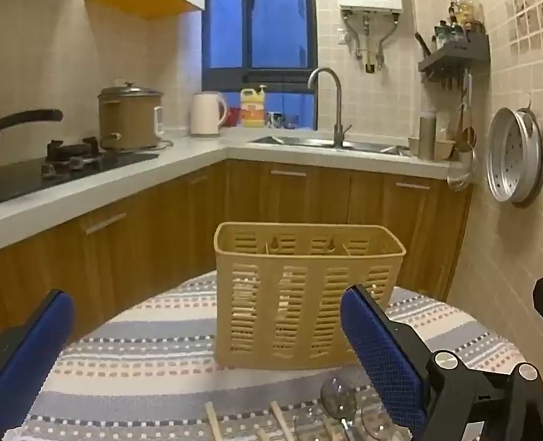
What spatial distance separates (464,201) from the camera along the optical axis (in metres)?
1.199

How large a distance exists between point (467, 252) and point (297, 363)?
112.5 centimetres

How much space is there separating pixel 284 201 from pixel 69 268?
3.015 feet

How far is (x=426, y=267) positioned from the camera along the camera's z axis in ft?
4.343

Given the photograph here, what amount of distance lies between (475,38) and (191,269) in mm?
1354

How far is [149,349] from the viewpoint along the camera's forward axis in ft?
1.178

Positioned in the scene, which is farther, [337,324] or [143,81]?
[143,81]

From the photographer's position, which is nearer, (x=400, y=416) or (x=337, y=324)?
(x=400, y=416)

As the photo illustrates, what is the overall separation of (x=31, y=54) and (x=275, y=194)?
112.0cm

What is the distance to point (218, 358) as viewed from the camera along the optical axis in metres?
0.351

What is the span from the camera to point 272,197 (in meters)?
1.375

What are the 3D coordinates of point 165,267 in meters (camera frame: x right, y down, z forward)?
(-0.324, 0.148, 1.002)

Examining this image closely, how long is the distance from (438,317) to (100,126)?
127.2cm

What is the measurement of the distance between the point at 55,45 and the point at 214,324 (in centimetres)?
125.8

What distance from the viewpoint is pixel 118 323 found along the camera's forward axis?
1.284 ft

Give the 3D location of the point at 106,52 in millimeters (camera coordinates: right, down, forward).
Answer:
(-749, -789, 1292)

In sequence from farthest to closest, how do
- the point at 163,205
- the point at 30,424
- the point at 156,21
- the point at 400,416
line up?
the point at 156,21 > the point at 163,205 > the point at 30,424 > the point at 400,416

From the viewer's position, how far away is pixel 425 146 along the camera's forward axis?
1220mm

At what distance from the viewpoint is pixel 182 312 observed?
0.435 m

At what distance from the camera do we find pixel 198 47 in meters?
1.777

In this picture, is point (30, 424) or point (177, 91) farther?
point (177, 91)

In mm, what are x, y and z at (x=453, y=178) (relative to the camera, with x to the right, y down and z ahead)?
(705, -146, 1146)

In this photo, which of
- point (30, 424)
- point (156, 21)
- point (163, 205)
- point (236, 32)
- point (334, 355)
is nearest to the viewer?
point (30, 424)
